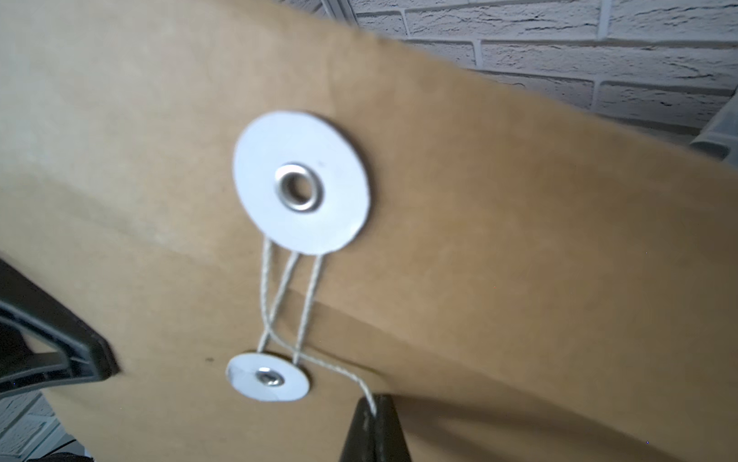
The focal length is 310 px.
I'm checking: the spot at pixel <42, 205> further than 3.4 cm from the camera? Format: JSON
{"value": true}
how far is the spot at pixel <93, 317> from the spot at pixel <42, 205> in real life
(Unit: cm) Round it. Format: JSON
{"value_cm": 4}
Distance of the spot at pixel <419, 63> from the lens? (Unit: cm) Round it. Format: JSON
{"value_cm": 5}
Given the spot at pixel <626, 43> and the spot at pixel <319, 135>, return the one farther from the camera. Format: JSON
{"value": "spot at pixel <626, 43>"}
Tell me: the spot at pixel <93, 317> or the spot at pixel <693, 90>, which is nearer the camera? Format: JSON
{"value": "spot at pixel <93, 317>"}
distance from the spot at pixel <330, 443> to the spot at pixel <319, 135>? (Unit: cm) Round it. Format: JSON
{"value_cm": 11}
